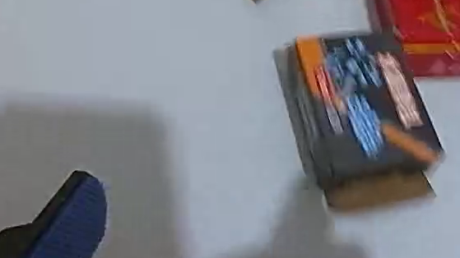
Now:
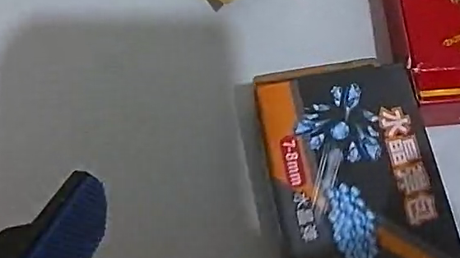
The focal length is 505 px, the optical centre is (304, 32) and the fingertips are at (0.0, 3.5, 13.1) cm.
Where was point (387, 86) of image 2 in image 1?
[381, 44]
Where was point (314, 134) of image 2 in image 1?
[335, 66]
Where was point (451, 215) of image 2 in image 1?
[431, 124]
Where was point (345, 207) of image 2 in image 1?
[359, 112]
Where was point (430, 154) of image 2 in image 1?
[415, 87]
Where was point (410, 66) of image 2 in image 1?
[396, 33]
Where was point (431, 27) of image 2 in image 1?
[409, 9]
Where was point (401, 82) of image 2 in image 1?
[391, 42]
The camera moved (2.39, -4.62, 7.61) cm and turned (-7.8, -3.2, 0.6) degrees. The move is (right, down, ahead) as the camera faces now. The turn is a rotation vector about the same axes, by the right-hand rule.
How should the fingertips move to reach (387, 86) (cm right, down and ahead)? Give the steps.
Match in image 1: (381, 44)
Lens distortion: small
With the camera's turn undone = (381, 44) rotated by (7.8, 3.2, -0.6) degrees = (411, -26)
Parallax in y = -26 - 86 = -112 px
Pixels from centre = -26 - 32 = -58 px
Depth = (focal length × move down - pixels from centre × move ahead) / parallax = (505 × (-4.62) - (-58) × 7.61) / (-112) = (-2333.1 - (-441.38)) / (-112) = -1891.72 / (-112) = 16.9 cm
Right of the camera = (x - centre x) × depth / focal length = (387 - 304) × 16.9 / 505 = 2.8 cm
Down from the camera = (y - centre y) × depth / focal length = (86 - 32) × 16.9 / 505 = 1.8 cm
Offset = (right, down, depth) - fingertips = (2.8, 1.8, 16.9) - (0.0, 3.5, 13.1) = (2.8, -1.7, 3.8) cm
If I closed now, would that point be between the fingertips? no
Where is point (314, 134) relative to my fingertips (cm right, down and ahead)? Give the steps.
Match in image 1: (335, 66)
Lens distortion: small
With the camera's turn undone = (335, 66) rotated by (7.8, 3.2, -0.6) degrees = (363, -3)
Parallax in y = -3 - 134 = -137 px
Pixels from centre = -3 - 32 = -35 px
Depth = (focal length × move down - pixels from centre × move ahead) / parallax = (505 × (-4.62) - (-35) × 7.61) / (-137) = (-2333.1 - (-266.35)) / (-137) = -2066.75 / (-137) = 15.1 cm
Right of the camera = (x - centre x) × depth / focal length = (314 - 304) × 15.1 / 505 = 0.3 cm
Down from the camera = (y - centre y) × depth / focal length = (134 - 32) × 15.1 / 505 = 3.0 cm
Offset = (right, down, depth) - fingertips = (0.3, 3.0, 15.1) - (0.0, 3.5, 13.1) = (0.3, -0.5, 2.0) cm
If I closed now, would that point be between the fingertips? no
